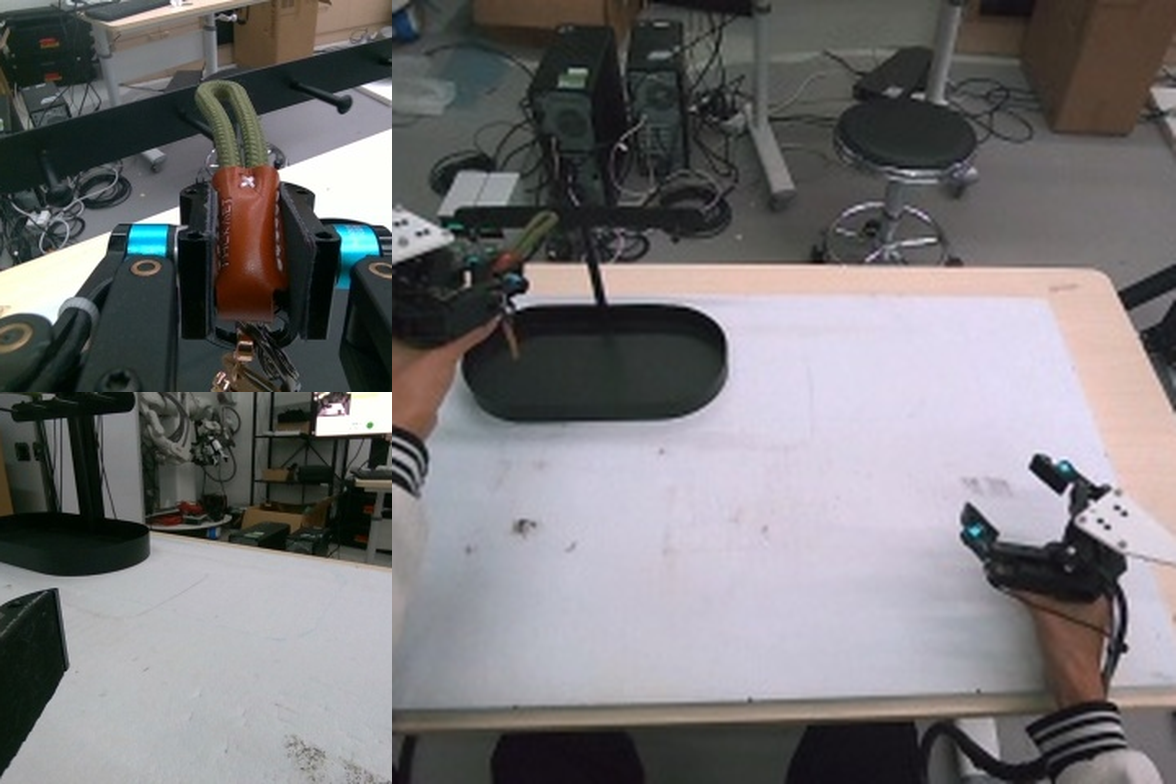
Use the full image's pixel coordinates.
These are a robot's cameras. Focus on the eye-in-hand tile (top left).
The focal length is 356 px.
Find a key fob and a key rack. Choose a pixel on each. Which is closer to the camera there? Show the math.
Key fob: at (247, 241), depth: about 9.1 cm
Key rack: at (190, 123), depth: about 17.7 cm
Comparison: 9.1 < 17.7
Closer to the camera: key fob
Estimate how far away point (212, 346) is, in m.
0.272
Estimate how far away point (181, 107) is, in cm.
17.3
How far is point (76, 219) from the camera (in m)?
1.427
